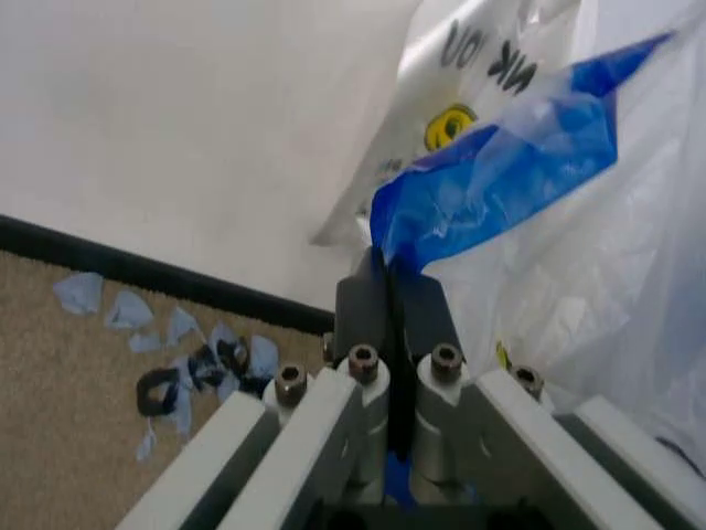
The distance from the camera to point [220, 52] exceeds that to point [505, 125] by 26 centimetres.
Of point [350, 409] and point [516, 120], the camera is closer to point [350, 409].
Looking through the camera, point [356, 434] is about 8 centimetres away.
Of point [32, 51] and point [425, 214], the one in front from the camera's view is point [425, 214].
